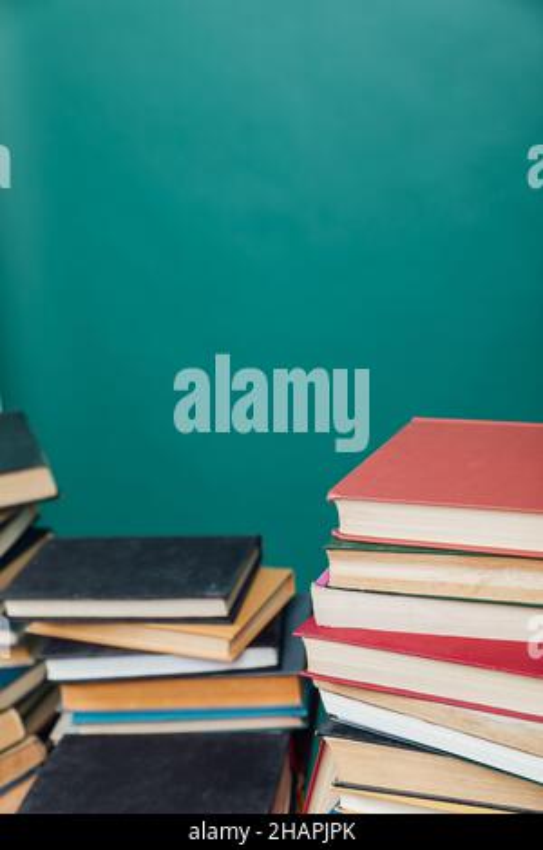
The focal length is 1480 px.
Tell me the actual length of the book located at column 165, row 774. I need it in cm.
approx. 19.8 cm
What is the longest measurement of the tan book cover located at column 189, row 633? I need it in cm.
approx. 21.7 cm
